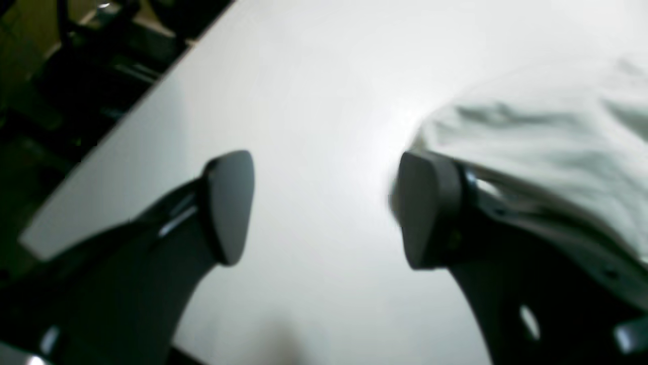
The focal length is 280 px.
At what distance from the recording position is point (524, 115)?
25.9 centimetres

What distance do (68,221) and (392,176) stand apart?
0.937 feet

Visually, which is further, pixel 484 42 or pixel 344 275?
pixel 484 42

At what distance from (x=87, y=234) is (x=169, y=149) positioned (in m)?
0.10

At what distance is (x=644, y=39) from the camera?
297mm

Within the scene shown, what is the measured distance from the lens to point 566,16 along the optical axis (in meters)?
0.32

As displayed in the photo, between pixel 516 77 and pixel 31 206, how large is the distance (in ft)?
5.19

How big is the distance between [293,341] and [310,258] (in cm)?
5.9

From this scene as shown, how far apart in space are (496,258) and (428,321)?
6.13 inches

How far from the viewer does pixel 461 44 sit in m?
0.30

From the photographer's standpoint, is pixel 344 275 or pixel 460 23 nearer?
pixel 344 275

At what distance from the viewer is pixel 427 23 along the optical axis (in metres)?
0.32

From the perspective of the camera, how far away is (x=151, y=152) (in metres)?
0.26

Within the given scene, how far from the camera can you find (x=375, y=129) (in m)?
0.26

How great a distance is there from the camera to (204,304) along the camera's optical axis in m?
0.21

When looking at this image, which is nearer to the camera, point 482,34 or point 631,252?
point 631,252

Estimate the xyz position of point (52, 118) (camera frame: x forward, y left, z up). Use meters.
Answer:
(0.798, 0.818, 0.197)

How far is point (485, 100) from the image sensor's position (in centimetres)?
26.7

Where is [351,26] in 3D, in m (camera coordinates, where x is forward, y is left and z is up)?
(0.319, -0.026, 0.185)

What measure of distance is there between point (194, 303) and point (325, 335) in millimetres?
102

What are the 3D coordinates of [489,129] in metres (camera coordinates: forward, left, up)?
(0.259, -0.151, 0.053)
